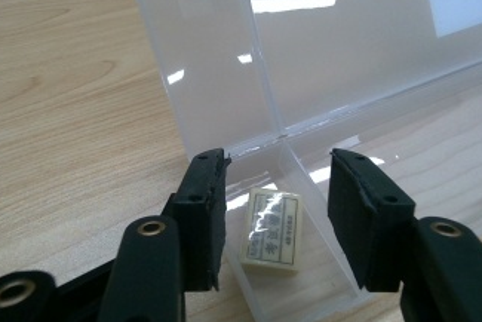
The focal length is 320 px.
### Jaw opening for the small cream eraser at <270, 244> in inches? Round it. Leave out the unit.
1

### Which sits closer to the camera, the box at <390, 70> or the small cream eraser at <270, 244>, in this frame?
small cream eraser

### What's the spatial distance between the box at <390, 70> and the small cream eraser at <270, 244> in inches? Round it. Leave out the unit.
4

